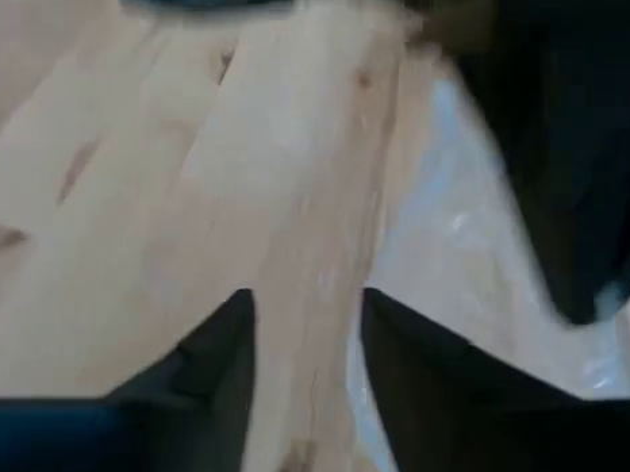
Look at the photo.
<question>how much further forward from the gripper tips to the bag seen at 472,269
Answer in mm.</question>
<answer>Roughly 171mm.</answer>
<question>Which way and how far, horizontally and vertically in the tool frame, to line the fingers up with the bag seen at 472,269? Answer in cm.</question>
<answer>Move 12.5cm to the right and 6.6cm down.</answer>
